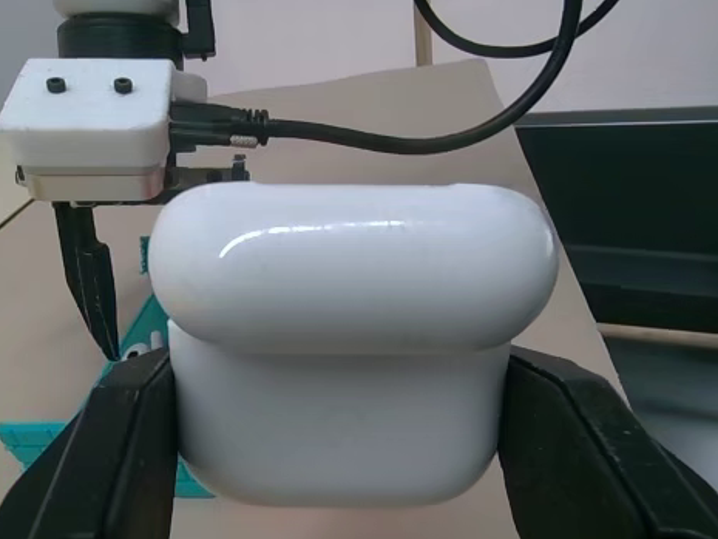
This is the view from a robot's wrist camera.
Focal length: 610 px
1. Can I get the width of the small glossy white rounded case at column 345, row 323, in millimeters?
48 millimeters or so.
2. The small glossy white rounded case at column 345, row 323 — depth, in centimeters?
The camera is 7.3 centimeters from the small glossy white rounded case at column 345, row 323.
